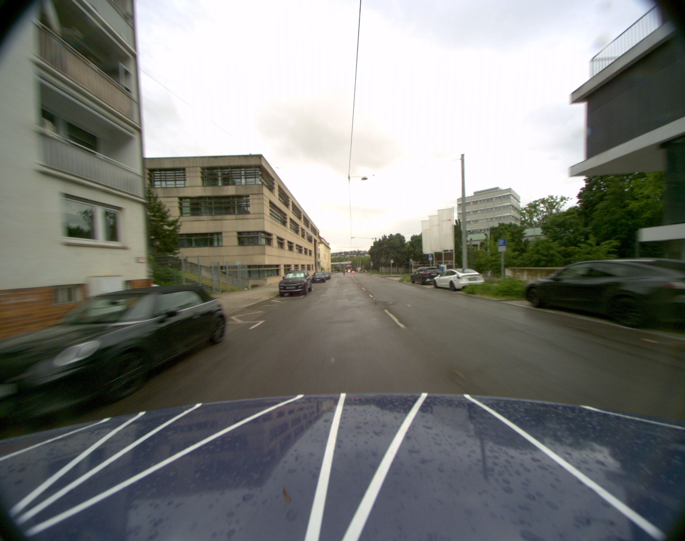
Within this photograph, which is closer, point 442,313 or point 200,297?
point 200,297

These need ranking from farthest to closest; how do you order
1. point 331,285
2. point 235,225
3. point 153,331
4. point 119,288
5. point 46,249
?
point 235,225 → point 331,285 → point 119,288 → point 46,249 → point 153,331

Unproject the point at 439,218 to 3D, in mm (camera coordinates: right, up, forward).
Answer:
(10535, 6048, 26448)

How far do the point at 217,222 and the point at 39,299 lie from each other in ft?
85.2

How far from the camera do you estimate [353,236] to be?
5246 centimetres

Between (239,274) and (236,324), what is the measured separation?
15302mm

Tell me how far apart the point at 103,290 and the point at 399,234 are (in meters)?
71.5

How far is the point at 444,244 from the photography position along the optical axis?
2630 cm

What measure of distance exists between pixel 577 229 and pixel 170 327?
60.2 metres

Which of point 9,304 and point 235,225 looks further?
point 235,225

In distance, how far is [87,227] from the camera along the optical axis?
910cm

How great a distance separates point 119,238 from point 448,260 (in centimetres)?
6725

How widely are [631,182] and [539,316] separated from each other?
53257 millimetres

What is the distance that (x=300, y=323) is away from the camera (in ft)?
26.1

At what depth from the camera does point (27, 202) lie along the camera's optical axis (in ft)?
19.4

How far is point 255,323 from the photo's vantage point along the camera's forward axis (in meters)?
8.50

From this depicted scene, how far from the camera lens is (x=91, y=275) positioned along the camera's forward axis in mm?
7363

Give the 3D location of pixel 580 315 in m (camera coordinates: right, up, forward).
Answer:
(7.35, -1.31, 7.47)

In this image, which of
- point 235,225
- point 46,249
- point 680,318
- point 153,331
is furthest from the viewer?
point 235,225

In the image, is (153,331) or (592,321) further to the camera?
(592,321)

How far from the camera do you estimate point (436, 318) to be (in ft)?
25.7

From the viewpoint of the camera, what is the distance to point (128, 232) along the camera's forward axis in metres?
8.62

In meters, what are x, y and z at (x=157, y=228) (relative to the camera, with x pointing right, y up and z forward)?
(-12.09, 2.91, 15.58)
